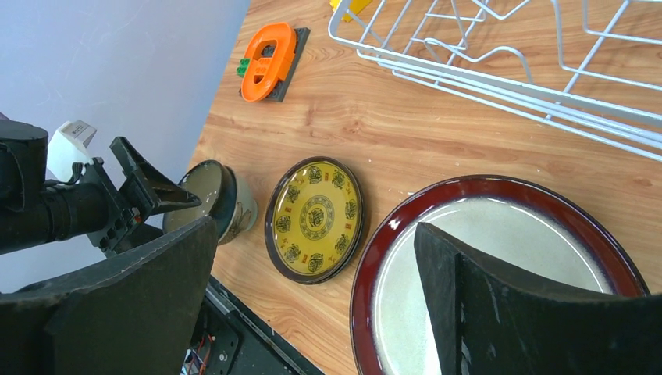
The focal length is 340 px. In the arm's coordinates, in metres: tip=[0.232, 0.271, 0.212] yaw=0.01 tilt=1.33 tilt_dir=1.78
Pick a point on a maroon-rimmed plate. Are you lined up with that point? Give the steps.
Maroon-rimmed plate: at (509, 216)
Where the gripper would land if lowered straight down: (468, 271)
Gap right in the image ≈ 0.049 m
Gap up in the image ≈ 0.029 m
Image right, in the arm's axes = (cos(yaw), sin(yaw)) = (cos(0.01), sin(0.01)) = (1.000, 0.010)
Image up, in the arm's axes = (-sin(yaw), cos(yaw)) = (-0.010, 1.000)
Move = gap right × image right + gap up × image up = 0.049 × (1.000, 0.010) + 0.029 × (-0.010, 1.000) = (0.049, 0.029) m
Goal = tip + move = (0.232, 0.271) + (0.049, 0.029) = (0.281, 0.300) m
Length of the move = √(0.049² + 0.029²) = 0.057 m
Lined up (within 0.02 m)? 0.057 ≥ 0.02, so no
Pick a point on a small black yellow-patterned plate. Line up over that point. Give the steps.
Small black yellow-patterned plate: at (315, 216)
Where the gripper would land if lowered straight down: (468, 271)
Gap right in the image ≈ -0.167 m
Gap up in the image ≈ 0.079 m
Image right, in the arm's axes = (cos(yaw), sin(yaw)) = (cos(0.01), sin(0.01)) = (1.000, 0.010)
Image up, in the arm's axes = (-sin(yaw), cos(yaw)) = (-0.010, 1.000)
Move = gap right × image right + gap up × image up = -0.167 × (1.000, 0.010) + 0.079 × (-0.010, 1.000) = (-0.168, 0.077) m
Goal = tip + move = (0.232, 0.271) + (-0.168, 0.077) = (0.064, 0.348) m
Length of the move = √((-0.168)² + 0.077²) = 0.185 m
Lined up before the move (within 0.02 m)? 0.185 ≥ 0.02, so no
